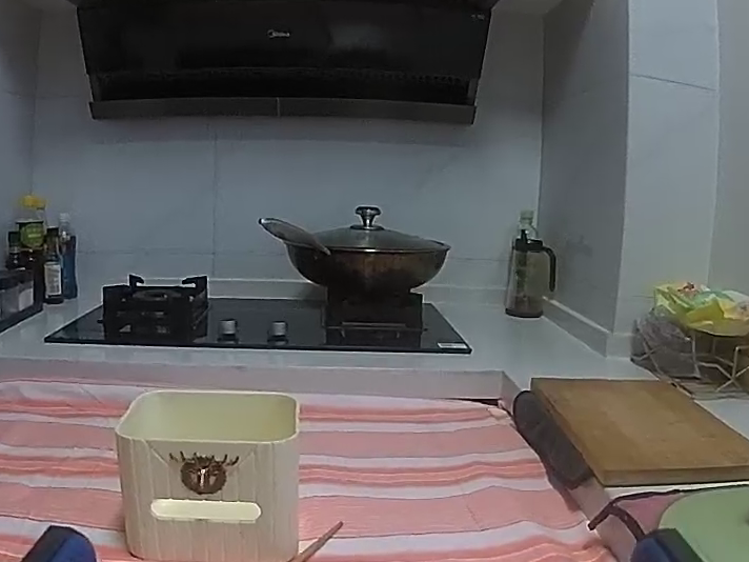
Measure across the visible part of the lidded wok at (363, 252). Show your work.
True size: about 29.8 cm
Edge pixels: (287, 252), (447, 252)
Apparent size = 447 - 287 = 160 px
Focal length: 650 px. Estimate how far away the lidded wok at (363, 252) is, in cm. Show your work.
Distance = focal length * true size / apparent size = 650 * 29.8 / 160 = 121.1 cm
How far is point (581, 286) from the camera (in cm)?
124.9
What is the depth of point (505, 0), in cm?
131.1
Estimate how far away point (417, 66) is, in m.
1.289
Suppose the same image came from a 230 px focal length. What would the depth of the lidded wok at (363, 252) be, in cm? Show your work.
Distance = focal length * true size / apparent size = 230 * 29.8 / 160 = 42.8 cm
